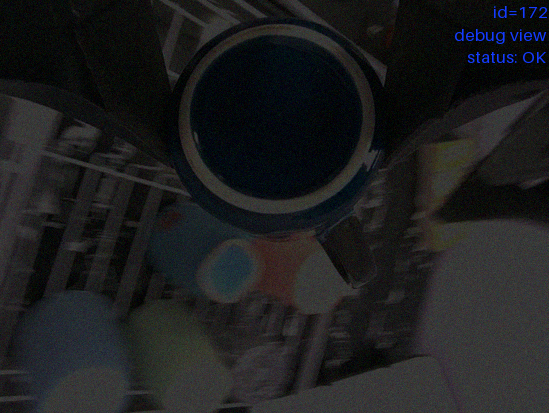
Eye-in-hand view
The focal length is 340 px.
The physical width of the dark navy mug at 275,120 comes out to 78 mm.
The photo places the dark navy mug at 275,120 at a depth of 120 mm.
